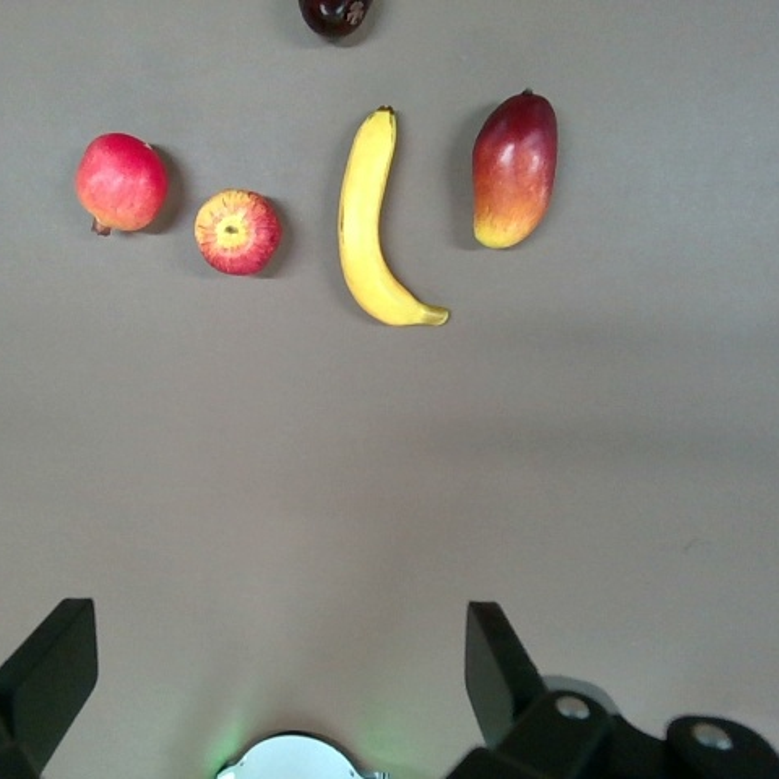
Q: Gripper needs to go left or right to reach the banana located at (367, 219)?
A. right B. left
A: A.
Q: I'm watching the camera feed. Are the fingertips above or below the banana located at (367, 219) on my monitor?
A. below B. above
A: A.
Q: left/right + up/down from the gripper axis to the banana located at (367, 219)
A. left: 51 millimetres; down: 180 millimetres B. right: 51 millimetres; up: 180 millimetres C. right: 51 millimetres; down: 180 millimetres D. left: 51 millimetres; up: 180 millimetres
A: B.
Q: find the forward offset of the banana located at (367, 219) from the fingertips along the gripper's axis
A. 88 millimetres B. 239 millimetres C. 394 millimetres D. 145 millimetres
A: C.
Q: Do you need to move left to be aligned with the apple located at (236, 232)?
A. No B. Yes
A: B.
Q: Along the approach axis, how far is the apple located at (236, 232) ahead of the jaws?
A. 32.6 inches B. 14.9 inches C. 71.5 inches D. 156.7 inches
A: B.
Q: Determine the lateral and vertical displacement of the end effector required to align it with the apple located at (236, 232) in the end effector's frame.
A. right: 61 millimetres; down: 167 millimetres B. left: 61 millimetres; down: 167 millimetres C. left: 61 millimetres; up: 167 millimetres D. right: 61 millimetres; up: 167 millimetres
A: C.
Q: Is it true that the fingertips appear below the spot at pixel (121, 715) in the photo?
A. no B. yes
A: A.
